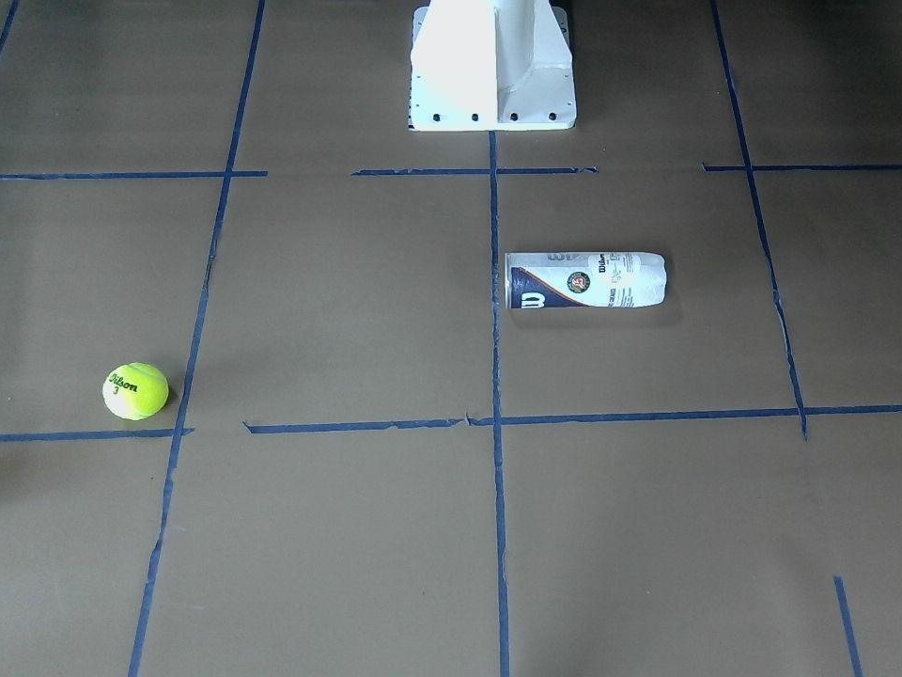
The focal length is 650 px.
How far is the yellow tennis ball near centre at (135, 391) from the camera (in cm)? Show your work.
Edges: (135, 363), (135, 419)
Real span ≈ 7.0 cm
Apparent span = 419 - 363 = 56 px
Distance = focal length × real span / apparent span = 650 × 7.0 / 56 = 81.2 cm
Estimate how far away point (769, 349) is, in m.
0.891
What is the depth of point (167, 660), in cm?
70.9
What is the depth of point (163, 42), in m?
1.071
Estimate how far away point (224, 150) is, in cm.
98.5
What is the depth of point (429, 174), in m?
0.983
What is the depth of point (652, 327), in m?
0.896
